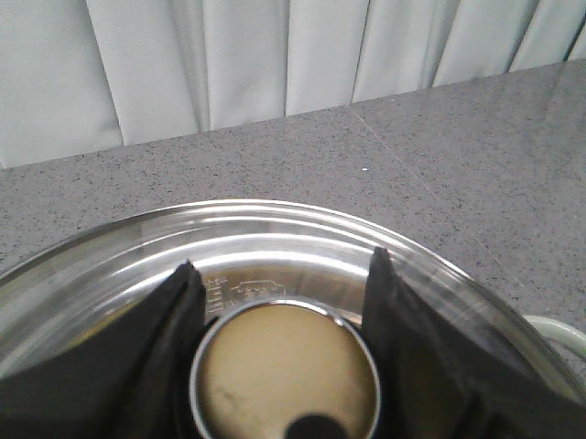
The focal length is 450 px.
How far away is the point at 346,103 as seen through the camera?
576mm

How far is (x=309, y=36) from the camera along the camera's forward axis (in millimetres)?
490

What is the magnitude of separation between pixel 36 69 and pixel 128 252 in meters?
0.296

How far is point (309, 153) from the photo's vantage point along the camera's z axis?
0.495 m

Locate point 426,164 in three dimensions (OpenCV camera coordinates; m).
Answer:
(0.144, -0.038, 0.490)

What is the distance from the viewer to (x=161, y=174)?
1.493 ft

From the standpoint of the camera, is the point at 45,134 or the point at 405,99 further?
the point at 405,99

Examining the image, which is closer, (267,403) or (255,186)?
(267,403)

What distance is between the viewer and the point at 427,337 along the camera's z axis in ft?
0.282

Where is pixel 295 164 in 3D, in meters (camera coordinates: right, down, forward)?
(0.001, -0.038, 0.479)

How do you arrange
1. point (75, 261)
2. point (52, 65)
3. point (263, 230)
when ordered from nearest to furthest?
point (75, 261) < point (263, 230) < point (52, 65)

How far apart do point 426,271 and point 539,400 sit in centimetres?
12.1

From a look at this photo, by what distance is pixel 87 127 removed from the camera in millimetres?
454

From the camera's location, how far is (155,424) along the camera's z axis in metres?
0.083

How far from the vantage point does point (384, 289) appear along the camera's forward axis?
0.111 meters

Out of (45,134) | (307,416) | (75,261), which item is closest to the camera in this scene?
(307,416)

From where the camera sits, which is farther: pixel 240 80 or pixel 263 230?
pixel 240 80

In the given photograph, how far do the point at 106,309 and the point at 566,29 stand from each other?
728 millimetres

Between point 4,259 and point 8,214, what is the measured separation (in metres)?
0.054

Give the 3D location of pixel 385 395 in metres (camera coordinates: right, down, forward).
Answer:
(0.020, 0.042, 0.097)

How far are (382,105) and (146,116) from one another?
0.952 ft

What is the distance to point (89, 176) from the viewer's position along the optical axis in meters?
0.446

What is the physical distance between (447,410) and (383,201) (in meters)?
0.373
